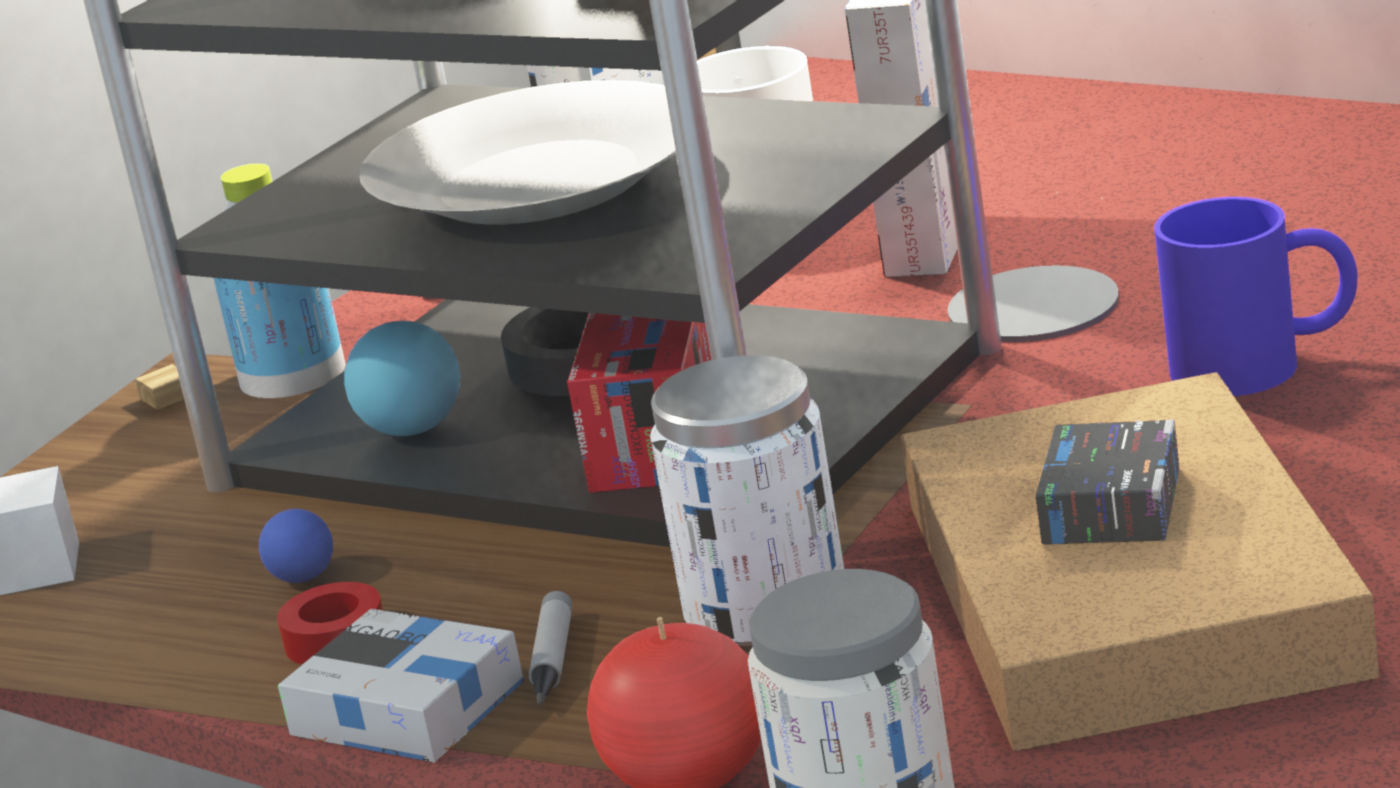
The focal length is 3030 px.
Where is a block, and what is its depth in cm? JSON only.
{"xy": [160, 387], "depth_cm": 188.6}
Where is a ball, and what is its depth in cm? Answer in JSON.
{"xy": [296, 545], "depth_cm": 161.7}
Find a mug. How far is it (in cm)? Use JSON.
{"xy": [1239, 291], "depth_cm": 163.9}
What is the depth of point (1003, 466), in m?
1.533
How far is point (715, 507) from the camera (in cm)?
146.0
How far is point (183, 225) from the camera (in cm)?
218.7
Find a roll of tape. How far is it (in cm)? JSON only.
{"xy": [323, 616], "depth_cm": 158.5}
